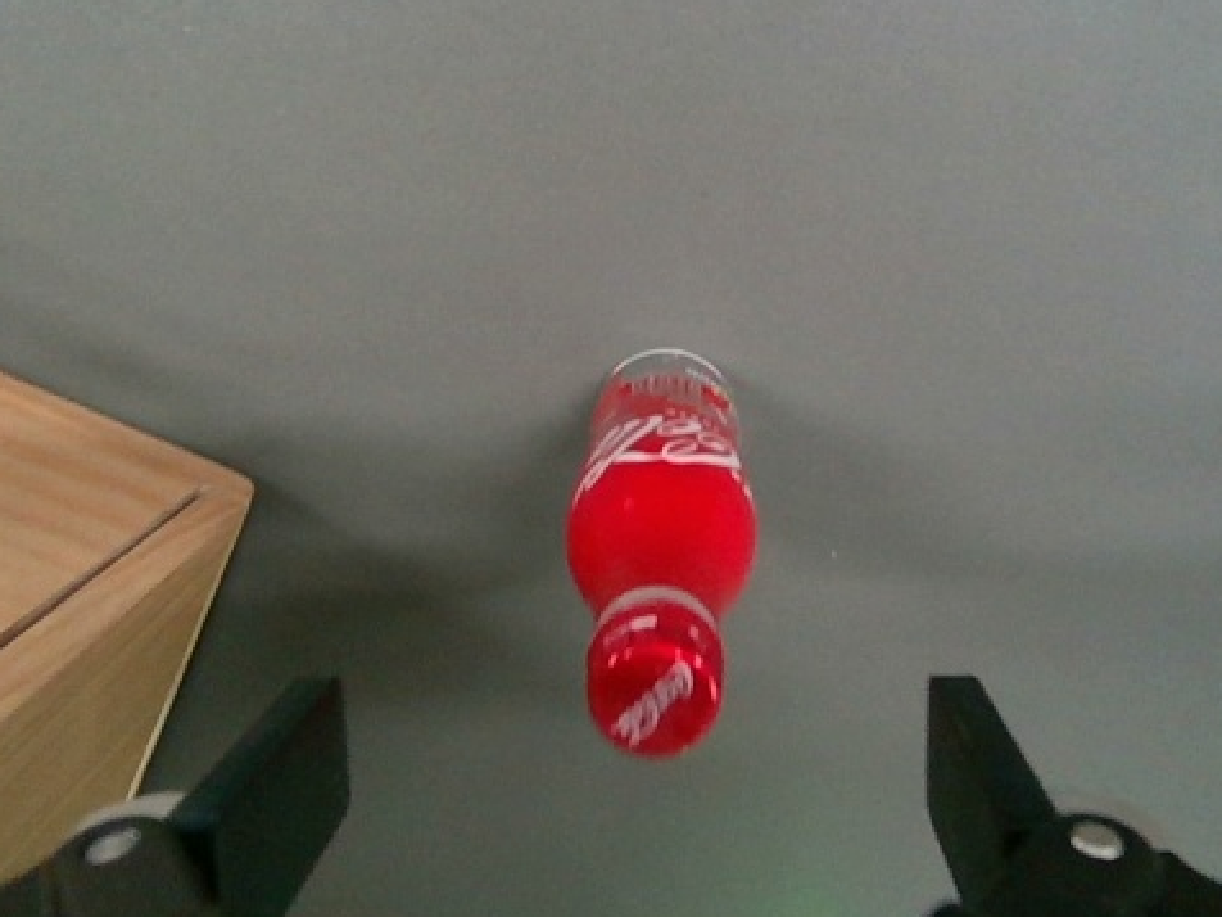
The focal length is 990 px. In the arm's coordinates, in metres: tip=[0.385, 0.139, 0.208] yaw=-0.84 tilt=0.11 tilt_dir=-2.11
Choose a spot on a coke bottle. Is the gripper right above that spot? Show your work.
Coke bottle: at (658, 540)
Going straight down, the gripper lands at: (637, 469)
Gap right in the picture ≈ 0.006 m
Gap up in the picture ≈ -0.010 m
Picture right, in the arm's axes = (cos(yaw), sin(yaw)) = (cos(-0.84), sin(-0.84)) = (0.667, -0.745)
Picture up, in the arm's axes = (-sin(yaw), cos(yaw)) = (0.745, 0.667)
Move = gap right × picture right + gap up × picture up = 0.006 × (0.667, -0.745) + (-0.010) × (0.745, 0.667) = (-0.003, -0.011) m
Target = tip + move = (0.385, 0.139) + (-0.003, -0.011) = (0.382, 0.128) m
Distance to move = √((-0.003)² + (-0.011)²) = 0.011 m
Lined up (within 0.02 m)? 0.011 < 0.02, so yes
